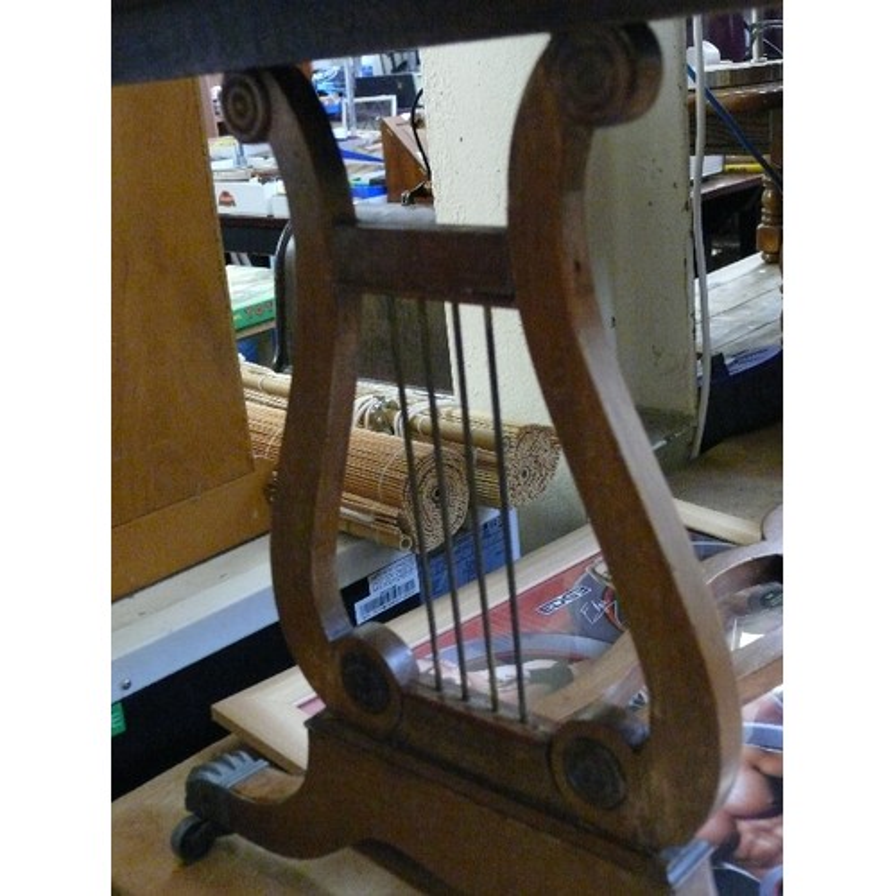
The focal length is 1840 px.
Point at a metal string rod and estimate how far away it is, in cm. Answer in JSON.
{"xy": [504, 509], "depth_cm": 124.6}
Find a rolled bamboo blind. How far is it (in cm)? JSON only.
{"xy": [382, 482], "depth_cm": 175.8}
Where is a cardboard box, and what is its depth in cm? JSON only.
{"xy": [407, 572], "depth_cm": 183.5}
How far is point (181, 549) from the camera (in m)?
1.730
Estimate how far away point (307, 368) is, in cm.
128.4
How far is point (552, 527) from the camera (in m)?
2.089
